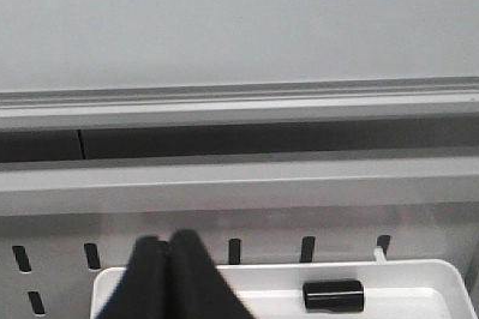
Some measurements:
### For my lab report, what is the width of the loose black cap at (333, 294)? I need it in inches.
roughly 0.7 inches

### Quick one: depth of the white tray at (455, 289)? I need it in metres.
roughly 0.315 metres

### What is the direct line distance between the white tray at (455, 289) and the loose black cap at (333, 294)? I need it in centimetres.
roughly 6.3 centimetres

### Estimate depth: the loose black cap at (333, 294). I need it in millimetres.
roughly 328 millimetres

